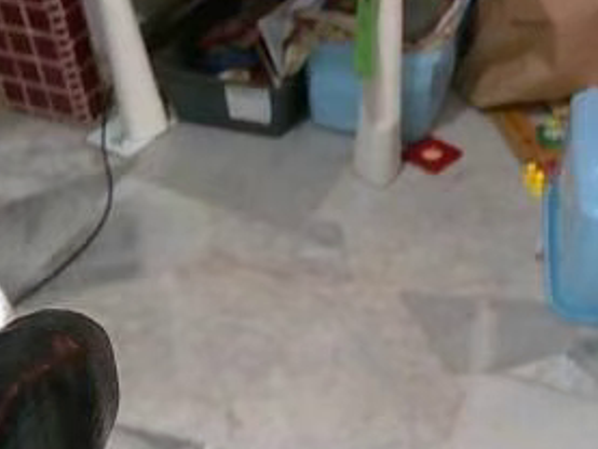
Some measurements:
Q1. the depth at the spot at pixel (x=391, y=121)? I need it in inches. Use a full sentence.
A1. From the lens, the spot at pixel (x=391, y=121) is about 51.1in away.

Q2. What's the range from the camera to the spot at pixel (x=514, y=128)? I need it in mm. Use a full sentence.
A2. From where the picture was taken, the spot at pixel (x=514, y=128) is about 1438mm away.

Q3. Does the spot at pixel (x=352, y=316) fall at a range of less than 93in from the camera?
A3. Yes

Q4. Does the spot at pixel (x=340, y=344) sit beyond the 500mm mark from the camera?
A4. Yes

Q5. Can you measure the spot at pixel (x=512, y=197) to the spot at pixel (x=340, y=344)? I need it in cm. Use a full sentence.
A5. Taking depth into account, the spot at pixel (x=512, y=197) and the spot at pixel (x=340, y=344) are 38.5cm apart.

